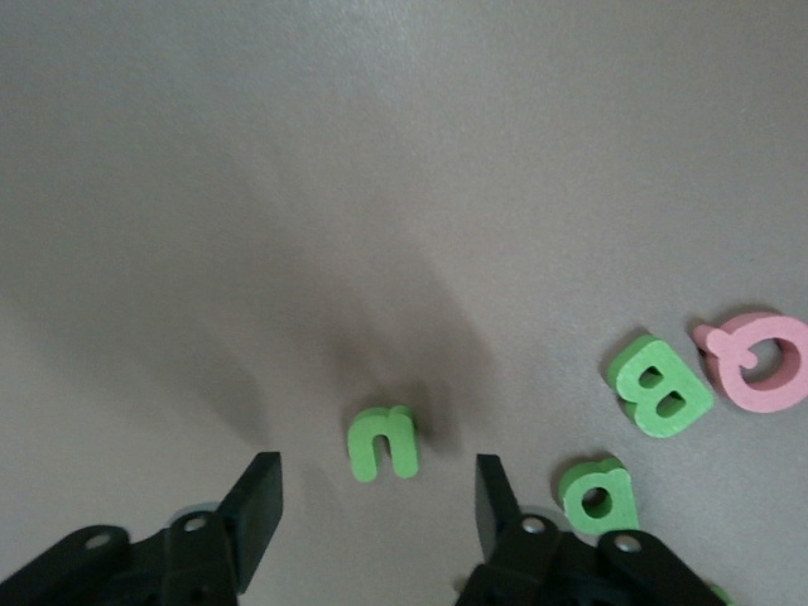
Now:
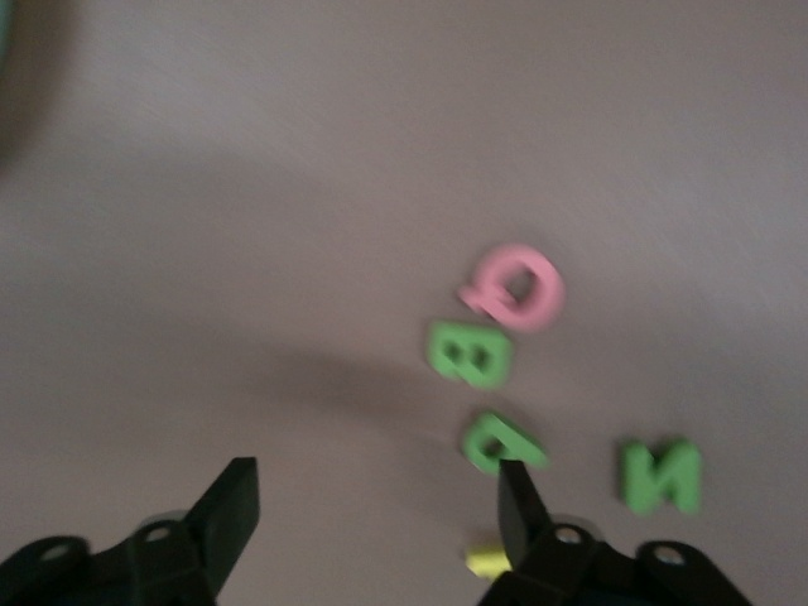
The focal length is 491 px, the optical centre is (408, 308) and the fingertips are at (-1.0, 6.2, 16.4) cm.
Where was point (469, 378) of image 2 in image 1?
[641, 411]
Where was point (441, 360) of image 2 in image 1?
[626, 374]
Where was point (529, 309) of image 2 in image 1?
[758, 388]
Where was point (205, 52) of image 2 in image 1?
out of view
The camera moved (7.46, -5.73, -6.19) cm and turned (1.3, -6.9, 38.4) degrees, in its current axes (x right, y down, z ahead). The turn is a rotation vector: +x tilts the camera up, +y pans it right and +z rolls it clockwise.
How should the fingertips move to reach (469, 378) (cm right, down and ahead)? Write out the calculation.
Match in image 1: (641, 411)
Lens distortion: small
Corrected for the turn = (641, 411) rotated by (-1.3, 6.9, -38.4) degrees = (733, 230)
Disparity in x = 733 - 469 = 264 px
Pixels from centre = 733 - 408 = 325 px
Depth = (focal length · move right - pixels from centre · move ahead) / disparity = (491 · 7.46 - 325 · (-6.19)) / 264 = (3662.86 - (-2011.75)) / 264 = 5674.61 / 264 = 21.5 cm
Right of the camera = (x - centre x) · depth / focal length = (469 - 408) · 21.5 / 491 = 2.7 cm
Down from the camera = (y - centre y) · depth / focal length = (378 - 308) · 21.5 / 491 = 3.1 cm
Offset = (right, down, depth) - fingertips = (2.7, 3.1, 21.5) - (-1.0, 6.2, 16.4) = (3.7, -3.1, 5.1) cm
Would the fingertips close on that exact spot? no
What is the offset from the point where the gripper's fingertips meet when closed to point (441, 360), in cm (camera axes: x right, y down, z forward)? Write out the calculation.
Match in image 1: (626, 374)
Lens distortion: small
Corrected for the turn = (626, 374) rotated by (-1.3, 6.9, -38.4) degrees = (694, 210)
Disparity in x = 694 - 441 = 253 px
Pixels from centre = 694 - 408 = 286 px
Depth = (focal length · move right - pixels from centre · move ahead) / disparity = (491 · 7.46 - 286 · (-6.19)) / 253 = (3662.86 - (-1770.34)) / 253 = 5433.2 / 253 = 21.5 cm
Right of the camera = (x - centre x) · depth / focal length = (441 - 408) · 21.5 / 491 = 1.4 cm
Down from the camera = (y - centre y) · depth / focal length = (360 - 308) · 21.5 / 491 = 2.3 cm
Offset = (right, down, depth) - fingertips = (1.4, 2.3, 21.5) - (-1.0, 6.2, 16.4) = (2.4, -3.9, 5.1) cm
Would the fingertips close on that exact spot? no
